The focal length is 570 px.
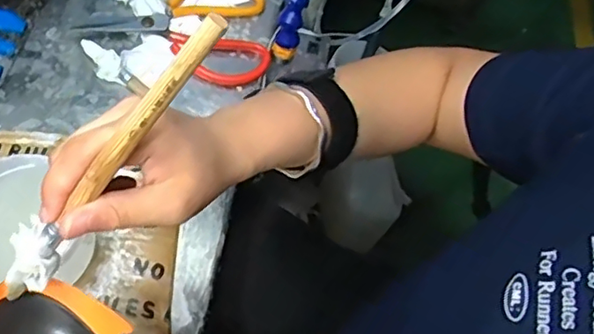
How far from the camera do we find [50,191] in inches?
10.11

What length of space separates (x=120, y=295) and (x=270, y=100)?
19.9 centimetres

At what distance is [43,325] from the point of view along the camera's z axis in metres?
0.306

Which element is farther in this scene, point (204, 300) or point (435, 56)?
point (204, 300)

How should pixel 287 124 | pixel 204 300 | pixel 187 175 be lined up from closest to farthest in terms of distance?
pixel 187 175
pixel 287 124
pixel 204 300

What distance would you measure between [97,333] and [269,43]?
35.1 cm

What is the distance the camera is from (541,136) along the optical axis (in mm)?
319

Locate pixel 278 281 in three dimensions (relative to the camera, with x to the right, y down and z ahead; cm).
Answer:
(-2.0, 10.7, 56.1)

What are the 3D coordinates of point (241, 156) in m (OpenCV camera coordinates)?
(-0.032, -0.006, 0.318)

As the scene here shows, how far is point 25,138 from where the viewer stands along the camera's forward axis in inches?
18.67

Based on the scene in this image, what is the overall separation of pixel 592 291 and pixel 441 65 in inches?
8.13

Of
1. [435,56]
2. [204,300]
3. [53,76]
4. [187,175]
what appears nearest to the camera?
[187,175]

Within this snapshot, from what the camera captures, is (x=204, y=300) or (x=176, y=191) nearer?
(x=176, y=191)

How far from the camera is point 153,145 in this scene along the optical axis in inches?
10.53

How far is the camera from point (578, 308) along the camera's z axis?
0.243 metres

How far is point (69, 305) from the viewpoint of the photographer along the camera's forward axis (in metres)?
0.315

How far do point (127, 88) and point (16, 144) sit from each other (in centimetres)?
11.3

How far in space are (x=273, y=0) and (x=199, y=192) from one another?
1.274 feet

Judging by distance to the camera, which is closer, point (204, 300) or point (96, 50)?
point (204, 300)

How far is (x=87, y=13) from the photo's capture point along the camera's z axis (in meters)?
0.552

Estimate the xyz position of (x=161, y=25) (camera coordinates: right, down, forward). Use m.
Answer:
(-0.139, -0.144, 0.559)

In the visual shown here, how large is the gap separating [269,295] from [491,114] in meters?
0.299

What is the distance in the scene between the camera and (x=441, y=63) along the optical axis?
41.3cm
